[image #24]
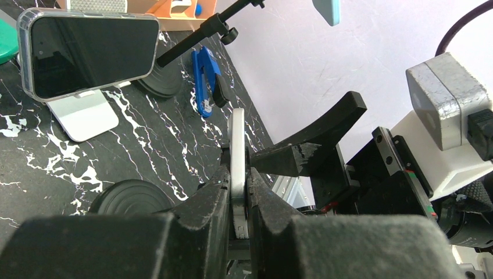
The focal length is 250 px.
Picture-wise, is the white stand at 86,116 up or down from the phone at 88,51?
Down.
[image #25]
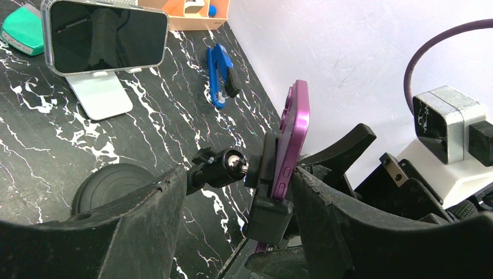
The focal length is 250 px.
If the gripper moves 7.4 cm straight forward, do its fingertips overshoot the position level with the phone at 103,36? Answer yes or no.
No.
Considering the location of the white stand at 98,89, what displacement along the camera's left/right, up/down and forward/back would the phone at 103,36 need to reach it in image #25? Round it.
Left: 4 cm, down: 5 cm, forward: 6 cm.
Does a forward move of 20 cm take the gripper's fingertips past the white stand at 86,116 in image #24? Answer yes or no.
Yes.
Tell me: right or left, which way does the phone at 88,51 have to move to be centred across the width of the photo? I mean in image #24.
Right.
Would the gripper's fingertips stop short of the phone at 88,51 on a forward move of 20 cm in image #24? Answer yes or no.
No.
